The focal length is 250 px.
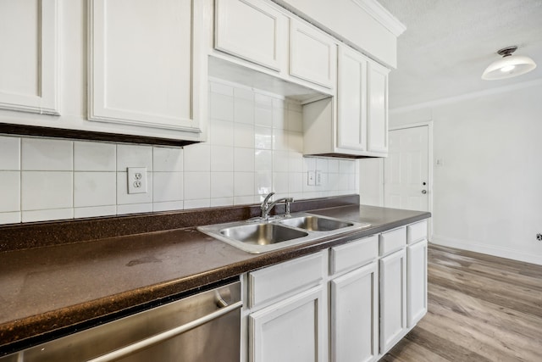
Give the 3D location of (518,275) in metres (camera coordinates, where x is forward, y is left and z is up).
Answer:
(2.78, -2.79, -1.06)

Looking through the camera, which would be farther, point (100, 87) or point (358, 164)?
point (358, 164)

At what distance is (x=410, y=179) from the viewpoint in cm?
418

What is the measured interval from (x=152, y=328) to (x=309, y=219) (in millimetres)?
1185

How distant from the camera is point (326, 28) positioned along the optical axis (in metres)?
1.52

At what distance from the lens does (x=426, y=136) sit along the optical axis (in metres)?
4.01

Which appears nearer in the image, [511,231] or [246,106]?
[246,106]

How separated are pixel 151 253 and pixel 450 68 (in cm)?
343

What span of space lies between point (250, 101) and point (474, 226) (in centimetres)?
384

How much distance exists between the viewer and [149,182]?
121 centimetres

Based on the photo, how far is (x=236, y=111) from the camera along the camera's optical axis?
1.53 m

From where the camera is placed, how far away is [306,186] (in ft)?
6.30

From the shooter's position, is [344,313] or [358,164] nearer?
[344,313]

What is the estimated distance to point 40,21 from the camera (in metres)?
0.73

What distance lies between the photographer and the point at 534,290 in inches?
95.3

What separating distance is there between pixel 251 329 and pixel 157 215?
0.67 m

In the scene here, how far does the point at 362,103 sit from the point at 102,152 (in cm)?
166

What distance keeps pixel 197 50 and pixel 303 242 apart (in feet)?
2.96

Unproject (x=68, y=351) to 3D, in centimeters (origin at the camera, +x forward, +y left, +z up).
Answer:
(55, 45, -38)

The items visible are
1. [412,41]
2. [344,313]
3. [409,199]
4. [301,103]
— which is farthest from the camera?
[409,199]

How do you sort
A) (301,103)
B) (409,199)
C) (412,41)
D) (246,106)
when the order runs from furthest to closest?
(409,199) > (412,41) > (301,103) > (246,106)

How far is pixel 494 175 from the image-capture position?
3.40 meters

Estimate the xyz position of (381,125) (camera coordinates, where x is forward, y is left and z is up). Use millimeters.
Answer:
(2008, -898, 447)
